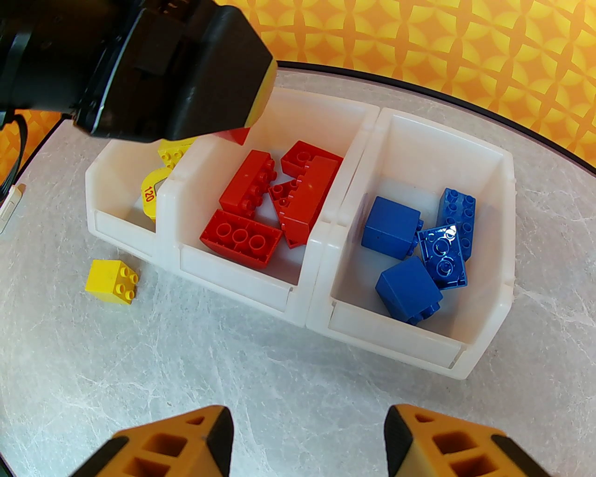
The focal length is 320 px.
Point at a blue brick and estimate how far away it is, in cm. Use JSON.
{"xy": [392, 226], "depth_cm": 23.2}
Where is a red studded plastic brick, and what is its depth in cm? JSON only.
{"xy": [245, 241], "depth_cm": 24.6}
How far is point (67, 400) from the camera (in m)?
0.215
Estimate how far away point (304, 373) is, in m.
0.223
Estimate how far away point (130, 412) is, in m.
0.212
